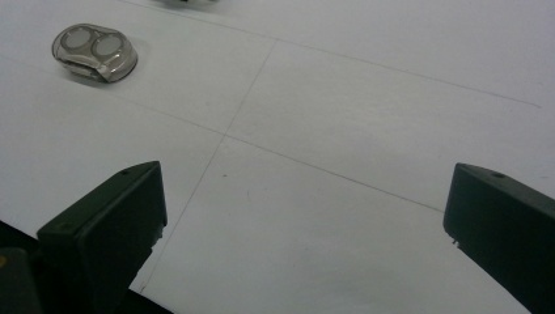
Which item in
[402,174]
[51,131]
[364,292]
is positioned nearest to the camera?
[364,292]

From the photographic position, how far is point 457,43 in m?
0.217

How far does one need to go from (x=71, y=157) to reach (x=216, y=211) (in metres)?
0.116

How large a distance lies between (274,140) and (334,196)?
5.5 cm

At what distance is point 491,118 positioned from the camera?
0.190 m

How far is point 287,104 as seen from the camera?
0.205 meters

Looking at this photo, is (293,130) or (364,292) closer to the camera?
(364,292)

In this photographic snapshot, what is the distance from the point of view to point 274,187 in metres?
0.181

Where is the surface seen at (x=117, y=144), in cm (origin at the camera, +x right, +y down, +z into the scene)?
(-11.4, -0.9, 20.2)

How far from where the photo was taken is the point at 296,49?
0.225m

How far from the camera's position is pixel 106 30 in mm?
224

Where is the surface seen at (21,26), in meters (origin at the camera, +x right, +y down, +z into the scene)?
(-0.234, -0.119, 0.260)

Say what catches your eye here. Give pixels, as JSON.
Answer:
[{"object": "clear case", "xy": [94, 54]}]

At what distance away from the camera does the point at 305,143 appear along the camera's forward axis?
0.192 metres

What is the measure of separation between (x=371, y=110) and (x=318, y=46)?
69mm

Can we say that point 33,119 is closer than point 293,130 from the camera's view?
No

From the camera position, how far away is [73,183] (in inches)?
7.58

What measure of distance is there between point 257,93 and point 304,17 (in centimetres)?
8.4
